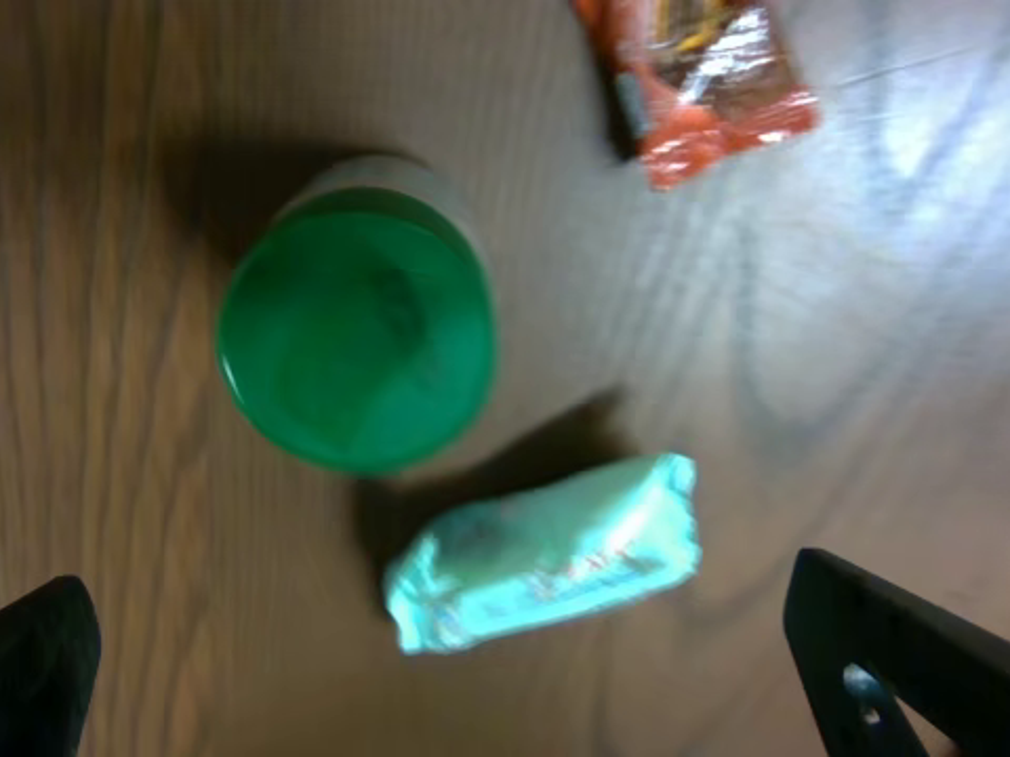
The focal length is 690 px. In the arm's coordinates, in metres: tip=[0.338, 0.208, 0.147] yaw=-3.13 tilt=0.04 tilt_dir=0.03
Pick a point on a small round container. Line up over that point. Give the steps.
Small round container: pixel (356, 318)
Spot straight below the gripper: (440, 398)
Gap right in the image ≈ -0.019 m
Gap up in the image ≈ 0.019 m
Image right, in the arm's axes = (cos(yaw), sin(yaw)) = (cos(-3.13), sin(-3.13)) = (-1.000, -0.012)
Image up, in the arm's axes = (-sin(yaw), cos(yaw)) = (0.012, -1.000)
Move = gap right · image right + gap up · image up = -0.019 · (-1.000, -0.012) + 0.019 · (0.012, -1.000) = (0.019, -0.019) m
Target = tip + move = (0.338, 0.208) + (0.019, -0.019) = (0.357, 0.189) m
Distance to move = √(0.019² + (-0.019)²) = 0.027 m
Lined up already (within 0.02 m)? 0.027 ≥ 0.02, so no
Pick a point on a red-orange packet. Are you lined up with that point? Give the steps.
Red-orange packet: pixel (716, 97)
Spot straight below the gripper: (440, 398)
Gap right in the image ≈ 0.076 m
Gap up in the image ≈ 0.063 m
Image right, in the arm's axes = (cos(yaw), sin(yaw)) = (cos(-3.13), sin(-3.13)) = (-1.000, -0.012)
Image up, in the arm's axes = (-sin(yaw), cos(yaw)) = (0.012, -1.000)
Move = gap right · image right + gap up · image up = 0.076 · (-1.000, -0.012) + 0.063 · (0.012, -1.000) = (-0.075, -0.064) m
Target = tip + move = (0.338, 0.208) + (-0.075, -0.064) = (0.263, 0.144) m
Distance to move = √((-0.075)² + (-0.064)²) = 0.099 m
Lined up (within 0.02 m)? 0.099 ≥ 0.02, so no
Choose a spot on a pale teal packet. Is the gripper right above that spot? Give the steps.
Pale teal packet: pixel (543, 556)
Spot straight below the gripper: (440, 398)
Gap right in the image ≈ 0.035 m
Gap up in the image ≈ -0.081 m
Image right, in the arm's axes = (cos(yaw), sin(yaw)) = (cos(-3.13), sin(-3.13)) = (-1.000, -0.012)
Image up, in the arm's axes = (-sin(yaw), cos(yaw)) = (0.012, -1.000)
Move = gap right · image right + gap up · image up = 0.035 · (-1.000, -0.012) + (-0.081) · (0.012, -1.000) = (-0.036, 0.081) m
Target = tip + move = (0.338, 0.208) + (-0.036, 0.081) = (0.302, 0.289) m
Distance to move = √((-0.036)² + 0.081²) = 0.089 m
Lined up (within 0.02 m)? 0.089 ≥ 0.02, so no
